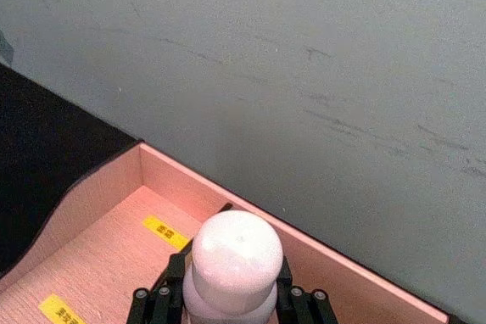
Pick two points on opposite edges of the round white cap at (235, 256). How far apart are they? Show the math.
Physical size ≈ 3.7 cm
Edges: (214, 307), (254, 214)
Apparent size = √((254 - 214)² + (307 - 214)²) = 101 px
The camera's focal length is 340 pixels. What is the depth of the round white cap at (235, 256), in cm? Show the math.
Depth = focal length · physical size / apparent size = 340 · 3.7 / 101 = 12.5 cm
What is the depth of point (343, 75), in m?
0.29
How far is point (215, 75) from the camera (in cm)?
37.7
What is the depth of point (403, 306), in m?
0.22
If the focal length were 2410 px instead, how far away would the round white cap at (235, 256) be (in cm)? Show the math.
Depth = focal length · physical size / apparent size = 2410 · 3.7 / 101 = 88.3 cm
